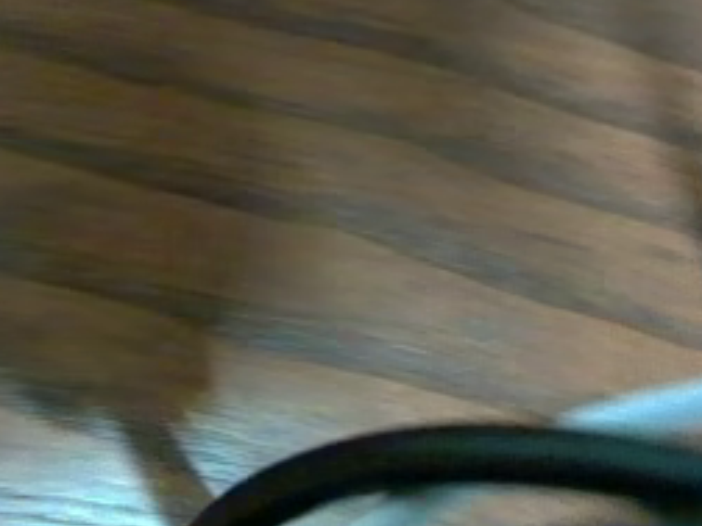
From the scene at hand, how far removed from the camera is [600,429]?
0.129 m

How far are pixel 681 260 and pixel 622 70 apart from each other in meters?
0.026

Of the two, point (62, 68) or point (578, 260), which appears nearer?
point (62, 68)

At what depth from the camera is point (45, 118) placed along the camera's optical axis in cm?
10.1

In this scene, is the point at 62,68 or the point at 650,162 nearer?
the point at 62,68

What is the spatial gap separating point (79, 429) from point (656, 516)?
0.264 feet

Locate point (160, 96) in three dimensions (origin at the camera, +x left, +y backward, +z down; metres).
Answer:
(0.022, -0.104, -0.020)

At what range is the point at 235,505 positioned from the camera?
0.114 m

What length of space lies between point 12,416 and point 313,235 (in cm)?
4.4

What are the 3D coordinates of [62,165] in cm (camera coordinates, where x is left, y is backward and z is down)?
(3.4, -10.3, -1.2)

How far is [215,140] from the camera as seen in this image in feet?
0.351

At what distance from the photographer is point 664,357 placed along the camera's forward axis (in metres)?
0.130

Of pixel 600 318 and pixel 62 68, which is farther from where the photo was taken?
pixel 600 318

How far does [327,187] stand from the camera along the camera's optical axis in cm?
11.2

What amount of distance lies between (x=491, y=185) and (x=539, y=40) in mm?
18

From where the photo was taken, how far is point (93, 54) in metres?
0.101

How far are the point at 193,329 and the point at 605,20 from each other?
6.2 cm

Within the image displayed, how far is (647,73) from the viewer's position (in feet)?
0.396

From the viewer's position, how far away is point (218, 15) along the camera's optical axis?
0.342 ft

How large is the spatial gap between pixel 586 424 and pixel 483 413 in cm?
1.5

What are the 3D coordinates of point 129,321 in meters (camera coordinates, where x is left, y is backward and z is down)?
(0.027, -0.109, 0.007)
